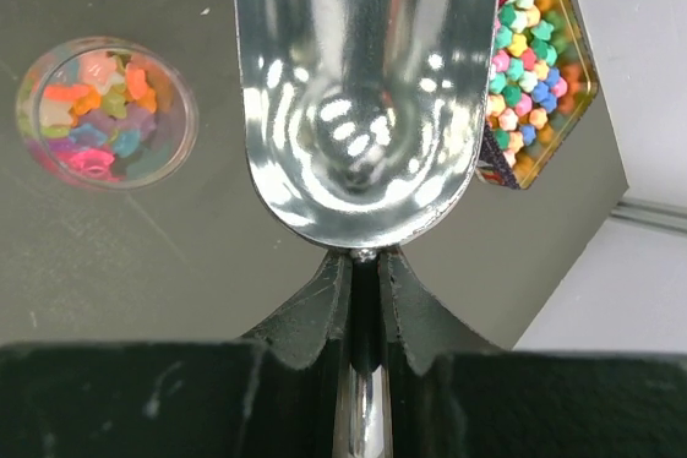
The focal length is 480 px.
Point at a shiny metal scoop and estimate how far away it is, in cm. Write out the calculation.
Pixel: (366, 26)
Opposite edges: (241, 67), (488, 67)
Size in pixels = 488 - 241 = 247 px
Real size ≈ 6.2 cm
Depth = focal length * real size / size in pixels = 480 * 6.2 / 247 = 12.0 cm
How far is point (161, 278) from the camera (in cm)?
34.1
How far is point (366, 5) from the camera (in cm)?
11.9
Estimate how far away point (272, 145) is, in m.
0.12
